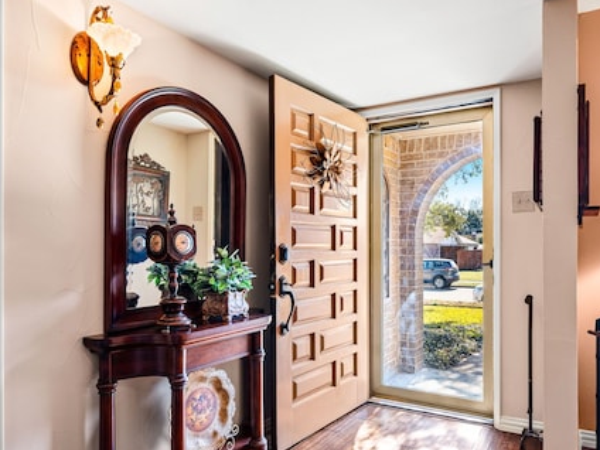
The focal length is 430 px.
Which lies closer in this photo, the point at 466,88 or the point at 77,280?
the point at 77,280

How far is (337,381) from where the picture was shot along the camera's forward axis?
2986 mm

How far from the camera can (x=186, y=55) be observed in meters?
2.41

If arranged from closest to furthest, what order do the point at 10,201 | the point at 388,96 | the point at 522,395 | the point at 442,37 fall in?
1. the point at 10,201
2. the point at 442,37
3. the point at 522,395
4. the point at 388,96

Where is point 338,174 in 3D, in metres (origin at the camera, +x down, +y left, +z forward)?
(-0.35, -0.29, 3.04)

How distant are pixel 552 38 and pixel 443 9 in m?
0.51

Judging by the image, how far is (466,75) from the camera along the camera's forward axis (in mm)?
2704

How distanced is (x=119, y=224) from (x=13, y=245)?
0.41 m

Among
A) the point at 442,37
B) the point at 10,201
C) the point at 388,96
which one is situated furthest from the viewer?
the point at 388,96

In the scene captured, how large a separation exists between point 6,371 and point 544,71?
2.44 metres

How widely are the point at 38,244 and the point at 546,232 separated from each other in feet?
6.83

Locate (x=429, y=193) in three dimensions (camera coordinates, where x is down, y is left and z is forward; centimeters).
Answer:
(-24, -101, 324)

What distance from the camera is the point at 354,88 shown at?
2996mm

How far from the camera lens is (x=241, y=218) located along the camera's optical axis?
262 cm

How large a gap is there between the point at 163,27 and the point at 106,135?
66 centimetres

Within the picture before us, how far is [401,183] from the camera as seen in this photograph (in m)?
3.40

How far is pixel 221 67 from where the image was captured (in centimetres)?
262

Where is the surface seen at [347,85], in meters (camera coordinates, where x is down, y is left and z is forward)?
(-0.94, -0.34, 2.96)

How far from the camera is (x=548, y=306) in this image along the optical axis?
69.3 inches

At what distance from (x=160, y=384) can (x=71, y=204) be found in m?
0.95

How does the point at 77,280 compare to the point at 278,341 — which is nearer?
the point at 77,280

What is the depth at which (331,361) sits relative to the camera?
116 inches

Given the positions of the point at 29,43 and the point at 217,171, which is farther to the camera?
the point at 217,171
